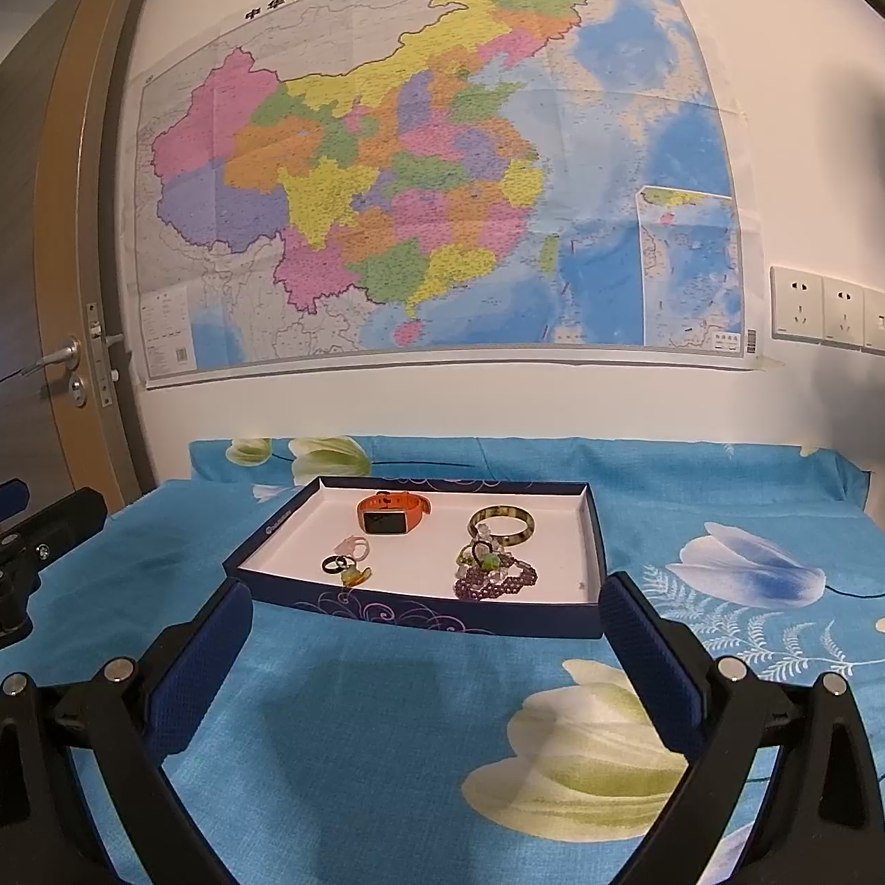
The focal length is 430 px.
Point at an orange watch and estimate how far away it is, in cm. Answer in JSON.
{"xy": [389, 513], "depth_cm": 40.1}
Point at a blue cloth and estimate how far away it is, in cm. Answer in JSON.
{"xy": [386, 710], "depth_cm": 22.1}
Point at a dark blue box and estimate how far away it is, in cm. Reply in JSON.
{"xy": [420, 618], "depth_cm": 28.1}
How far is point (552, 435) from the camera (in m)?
0.496
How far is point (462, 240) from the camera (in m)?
0.439
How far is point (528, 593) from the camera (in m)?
0.309
